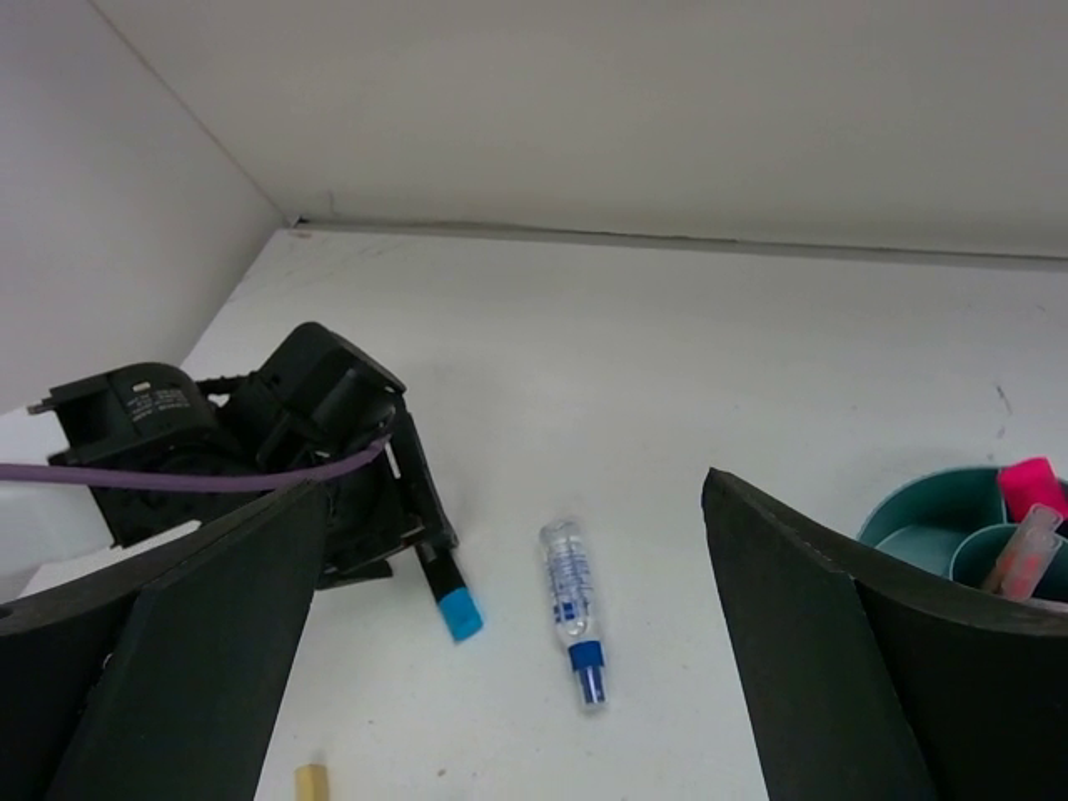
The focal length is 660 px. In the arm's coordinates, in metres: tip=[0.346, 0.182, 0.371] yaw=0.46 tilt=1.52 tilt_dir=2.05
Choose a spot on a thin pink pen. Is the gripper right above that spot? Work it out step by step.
Thin pink pen: at (1022, 559)
Spot straight below the gripper: (706, 749)
Error right in the image ≈ 0.169 m
Error up in the image ≈ 0.050 m
Image right, in the arm's axes = (cos(yaw), sin(yaw)) = (cos(0.46), sin(0.46)) = (0.896, 0.444)
Image up, in the arm's axes = (-sin(yaw), cos(yaw)) = (-0.444, 0.896)
Move = error right × image right + error up × image up = 0.169 × (0.896, 0.444) + 0.050 × (-0.444, 0.896) = (0.129, 0.120) m
Target = tip + move = (0.346, 0.182) + (0.129, 0.120) = (0.475, 0.302) m
Distance to move = √(0.129² + 0.120²) = 0.176 m
Lined up (within 0.02 m)? 0.176 ≥ 0.02, so no
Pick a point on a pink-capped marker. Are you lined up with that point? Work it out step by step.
Pink-capped marker: at (1033, 486)
Spot straight below the gripper: (706, 749)
Error right in the image ≈ 0.195 m
Error up in the image ≈ 0.093 m
Image right, in the arm's axes = (cos(yaw), sin(yaw)) = (cos(0.46), sin(0.46)) = (0.896, 0.444)
Image up, in the arm's axes = (-sin(yaw), cos(yaw)) = (-0.444, 0.896)
Move = error right × image right + error up × image up = 0.195 × (0.896, 0.444) + 0.093 × (-0.444, 0.896) = (0.133, 0.170) m
Target = tip + move = (0.346, 0.182) + (0.133, 0.170) = (0.479, 0.352) m
Distance to move = √(0.133² + 0.170²) = 0.216 m
Lined up (within 0.02 m)? 0.216 ≥ 0.02, so no
